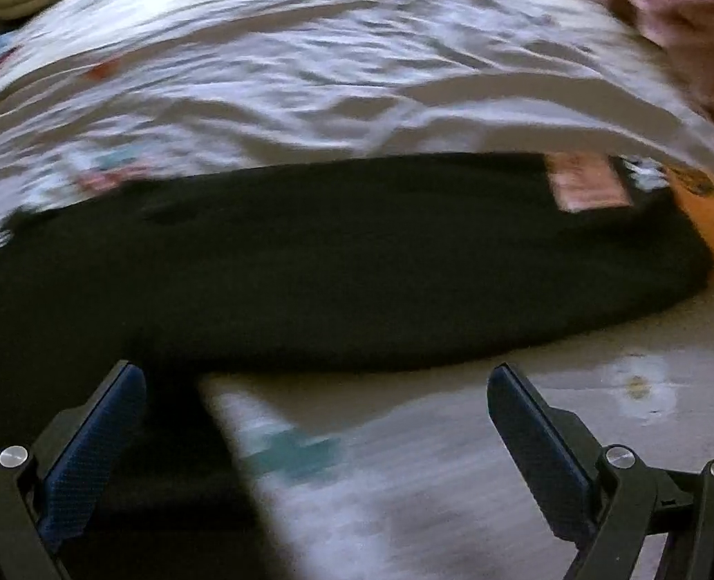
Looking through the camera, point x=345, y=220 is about 23 centimeters away.
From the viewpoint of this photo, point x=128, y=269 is 22 centimeters away.
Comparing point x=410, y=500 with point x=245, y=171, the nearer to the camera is point x=410, y=500.
